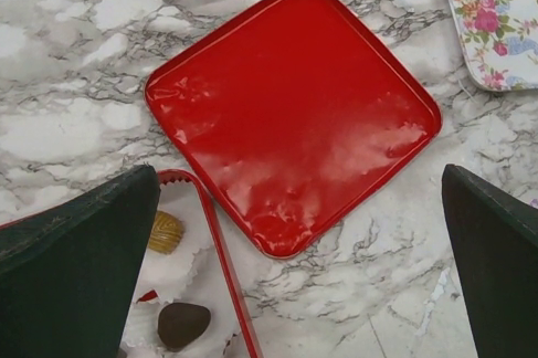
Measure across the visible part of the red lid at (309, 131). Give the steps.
Physical size ≈ 18.7 cm
Opposite edges: (222, 25), (364, 198)
Size in the image = sqrt((364 - 222)^2 + (198 - 25)^2) = 224 px
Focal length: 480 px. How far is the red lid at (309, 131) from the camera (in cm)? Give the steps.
Distance from the camera = focal length * physical size / size in the image = 480 * 18.7 / 224 = 40.1 cm
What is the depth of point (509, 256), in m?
0.098
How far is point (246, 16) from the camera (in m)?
0.414
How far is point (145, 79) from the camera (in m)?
0.393
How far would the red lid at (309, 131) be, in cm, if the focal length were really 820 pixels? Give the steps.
Distance from the camera = focal length * physical size / size in the image = 820 * 18.7 / 224 = 68.5 cm
